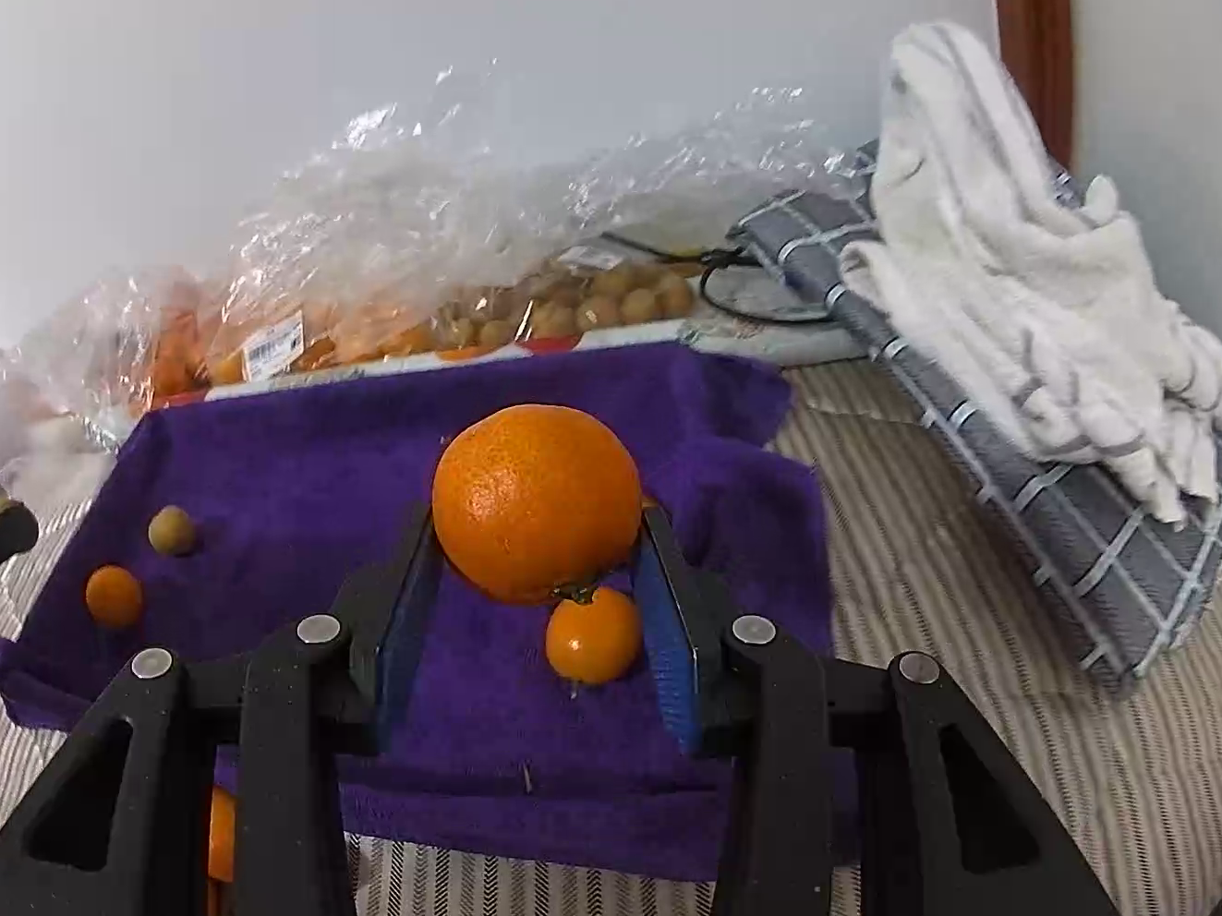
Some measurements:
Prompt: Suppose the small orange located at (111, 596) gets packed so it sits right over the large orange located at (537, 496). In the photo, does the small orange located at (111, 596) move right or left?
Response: Right

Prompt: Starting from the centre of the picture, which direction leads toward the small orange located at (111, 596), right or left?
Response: Left

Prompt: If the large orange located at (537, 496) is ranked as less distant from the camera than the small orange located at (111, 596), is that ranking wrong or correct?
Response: Correct

